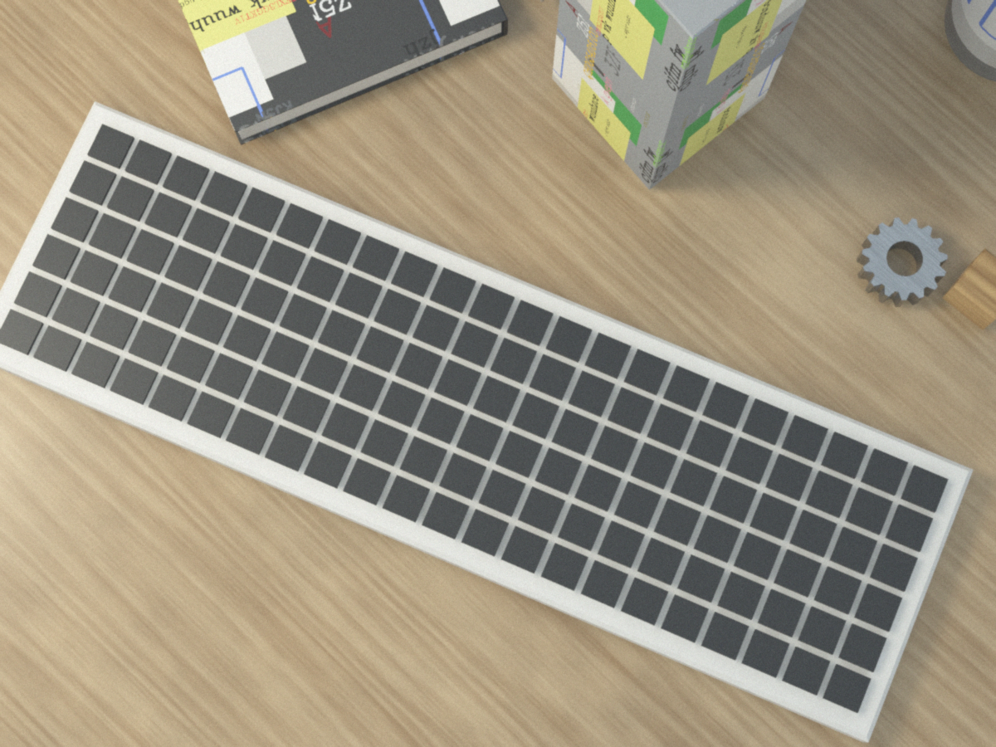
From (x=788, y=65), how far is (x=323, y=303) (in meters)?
0.247

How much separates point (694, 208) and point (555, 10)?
0.383 ft

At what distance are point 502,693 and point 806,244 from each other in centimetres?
24.9

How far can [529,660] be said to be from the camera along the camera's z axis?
829 millimetres

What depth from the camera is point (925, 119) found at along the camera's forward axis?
0.879m

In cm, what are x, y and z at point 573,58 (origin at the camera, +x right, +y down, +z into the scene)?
(3.4, -14.0, 82.9)

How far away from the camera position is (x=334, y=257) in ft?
2.778

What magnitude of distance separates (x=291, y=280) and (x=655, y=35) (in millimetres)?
218

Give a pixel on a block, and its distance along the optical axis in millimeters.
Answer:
(976, 290), 839 millimeters

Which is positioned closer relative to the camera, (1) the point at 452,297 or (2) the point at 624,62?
(2) the point at 624,62

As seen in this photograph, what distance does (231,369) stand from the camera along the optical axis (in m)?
0.836

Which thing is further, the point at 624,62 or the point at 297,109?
the point at 297,109

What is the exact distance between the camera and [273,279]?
84.8 cm

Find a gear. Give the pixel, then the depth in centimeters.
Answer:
(910, 244), 85.6 centimeters

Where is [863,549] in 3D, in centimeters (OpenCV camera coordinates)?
(16.1, 7.7, 82.2)

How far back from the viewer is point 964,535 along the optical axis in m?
0.841

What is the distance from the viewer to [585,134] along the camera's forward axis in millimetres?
877

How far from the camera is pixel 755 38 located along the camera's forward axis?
2.489 feet
